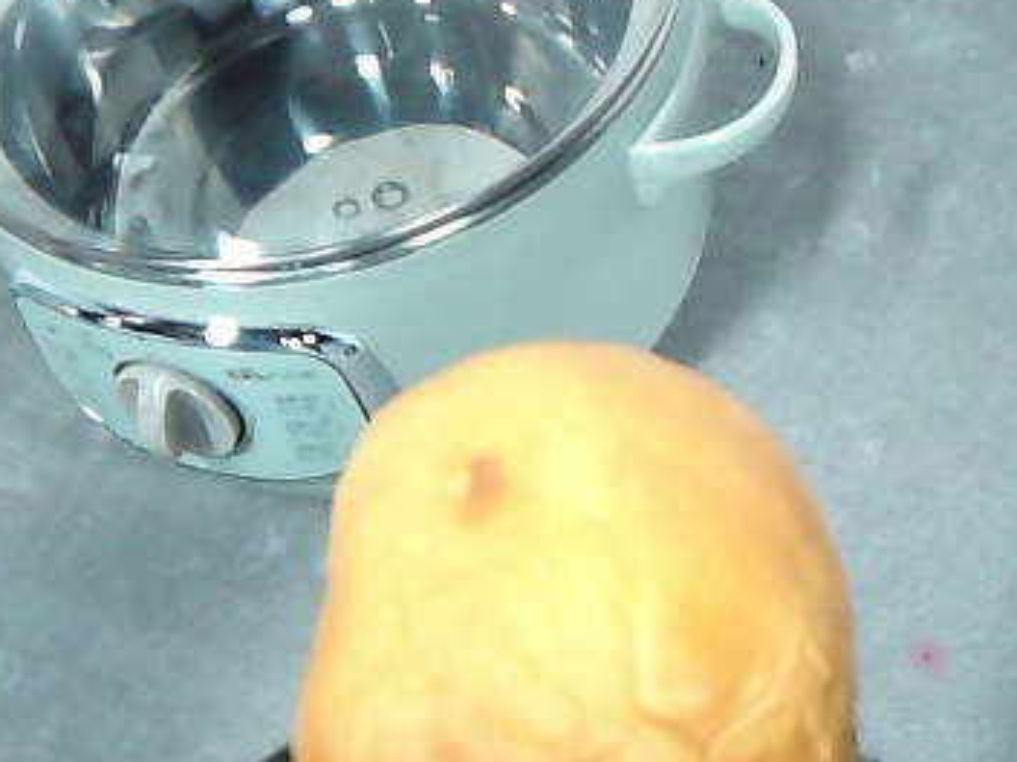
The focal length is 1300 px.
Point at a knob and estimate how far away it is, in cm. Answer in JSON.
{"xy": [180, 417], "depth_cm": 38.4}
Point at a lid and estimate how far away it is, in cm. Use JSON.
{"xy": [148, 114], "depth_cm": 46.3}
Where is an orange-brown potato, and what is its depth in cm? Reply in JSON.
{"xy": [573, 737], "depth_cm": 9.6}
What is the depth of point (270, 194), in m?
0.507
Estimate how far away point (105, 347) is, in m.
0.377
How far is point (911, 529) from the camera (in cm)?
43.9
